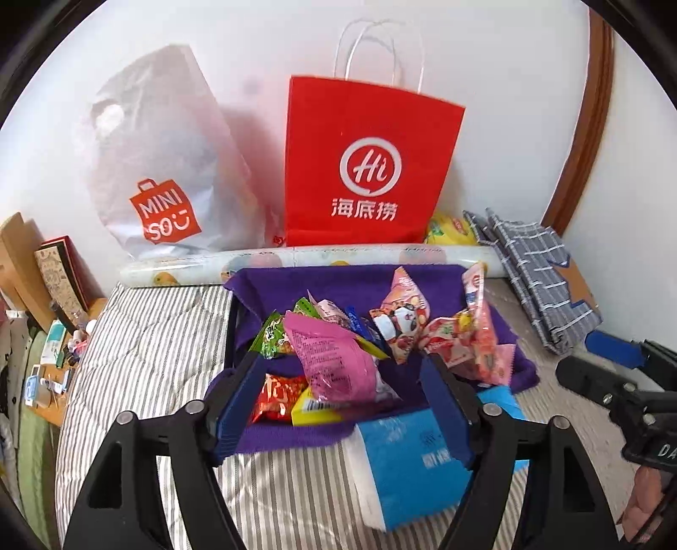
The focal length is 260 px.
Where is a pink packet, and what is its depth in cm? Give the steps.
Location: (334, 360)
Endpoints: (303, 368), (357, 344)
Size in pixels = sqrt((357 - 303)**2 + (368 - 344)**2) = 59 px
Physical size ~ 5.0 cm
Distance from the camera = focal length * physical size / size in pixels = 260 * 5.0 / 59 = 22.0 cm
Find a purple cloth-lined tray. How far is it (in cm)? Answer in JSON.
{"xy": [339, 280], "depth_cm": 34.8}
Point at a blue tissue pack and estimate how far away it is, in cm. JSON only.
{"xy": [407, 461], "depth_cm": 14.9}
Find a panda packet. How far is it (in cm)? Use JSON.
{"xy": [396, 326], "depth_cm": 27.3}
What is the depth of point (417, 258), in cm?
37.2
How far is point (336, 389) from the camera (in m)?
0.197
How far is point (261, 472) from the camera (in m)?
0.176
